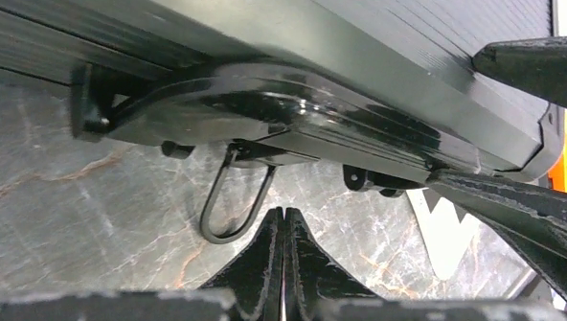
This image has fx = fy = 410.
<question>The point at 362,158 is further than the point at 59,56 by how much? Round it.</question>
<answer>1 inch</answer>
<question>From where this photo was taken, how far away is the point at 545,99? Round it.</question>
<answer>6 inches</answer>
<question>Estimate how far from the lens the point at 75,232 is. Round it.</question>
<answer>6 inches</answer>
<question>What distance is the handle at 261,113 from the camera at? Round it.</question>
<answer>4 inches</answer>
<question>distance camera the point at 22,240
Round it.</question>
<answer>5 inches</answer>
<question>What's the camera's distance to the point at 6,113? Round it.</question>
<answer>5 inches</answer>
<question>how about the point at 80,229, is it farther than 8.3 inches from the camera
(Y/N)</question>
<answer>N</answer>
